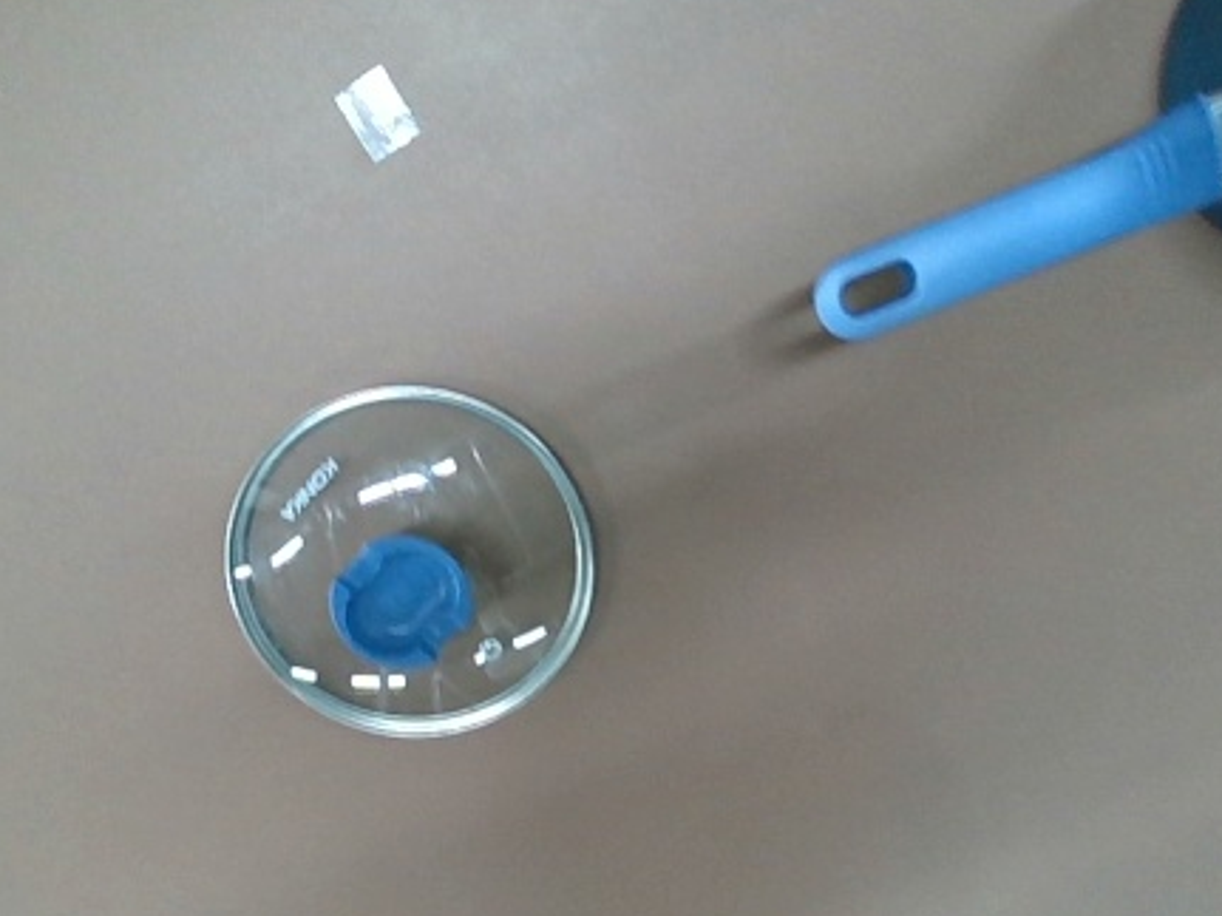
<question>Does the width of the lid exceed 30 cm?
[A] No [B] Yes</question>
<answer>A</answer>
<question>Is the handle found to the left or right of the small white scrap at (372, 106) in this wrist-cam image?
[A] left [B] right</question>
<answer>B</answer>
<question>For reaching the handle, does the lid go up or down in the picture?
[A] down [B] up</question>
<answer>B</answer>
<question>Should the lid go left or right if it is to be horizontally centred in this photo?
[A] left [B] right</question>
<answer>B</answer>
<question>Picture-wise, does getting the small white scrap to the lid require moving it down or up?
[A] down [B] up</question>
<answer>A</answer>
